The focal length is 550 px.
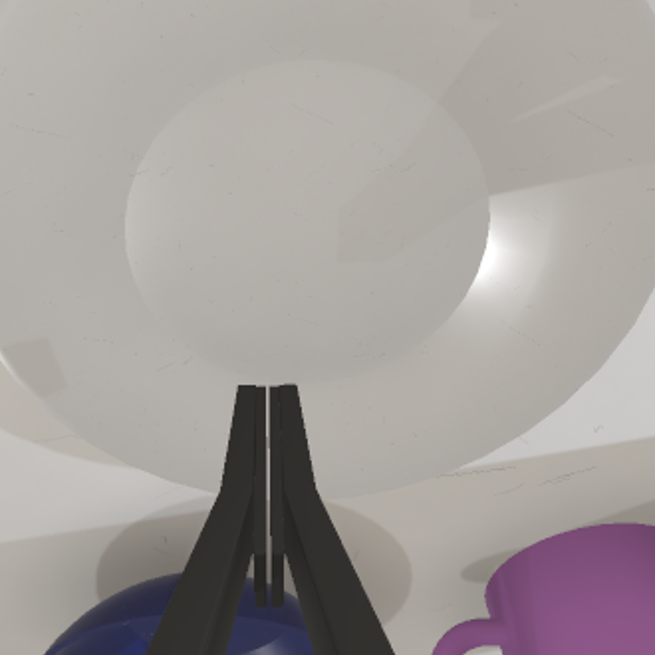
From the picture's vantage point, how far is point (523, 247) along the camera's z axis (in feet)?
0.490

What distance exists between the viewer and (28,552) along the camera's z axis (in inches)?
8.86

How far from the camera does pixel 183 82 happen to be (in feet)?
0.377

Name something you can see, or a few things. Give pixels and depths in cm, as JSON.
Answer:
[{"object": "plate", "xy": [316, 159], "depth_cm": 13.2}]

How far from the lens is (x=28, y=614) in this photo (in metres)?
0.254

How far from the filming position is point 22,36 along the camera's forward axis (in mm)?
95

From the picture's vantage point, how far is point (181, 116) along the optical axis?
0.398 ft

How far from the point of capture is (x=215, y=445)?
0.573 feet

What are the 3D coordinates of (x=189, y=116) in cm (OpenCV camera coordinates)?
(-3.3, -5.0, 12.2)

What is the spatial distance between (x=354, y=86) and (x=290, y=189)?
1.12 inches

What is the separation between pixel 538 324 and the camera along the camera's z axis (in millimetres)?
160

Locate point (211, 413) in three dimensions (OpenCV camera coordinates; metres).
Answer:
(-0.038, 0.026, 0.172)
